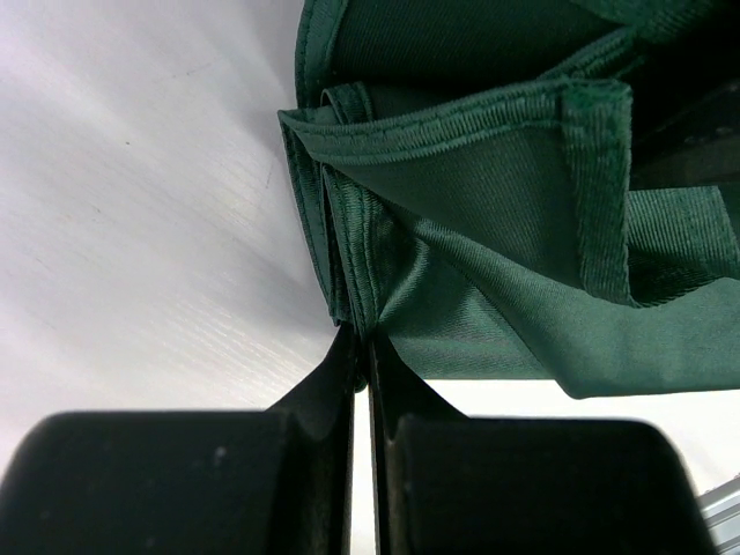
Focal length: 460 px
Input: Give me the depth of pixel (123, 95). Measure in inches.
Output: approximately 4.3 inches
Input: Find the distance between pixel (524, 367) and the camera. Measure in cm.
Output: approximately 15.6 centimetres
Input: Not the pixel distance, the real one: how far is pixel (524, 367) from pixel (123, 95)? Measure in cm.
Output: approximately 14.4 centimetres
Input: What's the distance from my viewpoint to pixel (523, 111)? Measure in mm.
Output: approximately 69 millimetres
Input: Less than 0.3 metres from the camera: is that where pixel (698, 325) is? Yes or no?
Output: yes
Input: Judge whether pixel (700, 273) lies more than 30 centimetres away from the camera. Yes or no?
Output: no
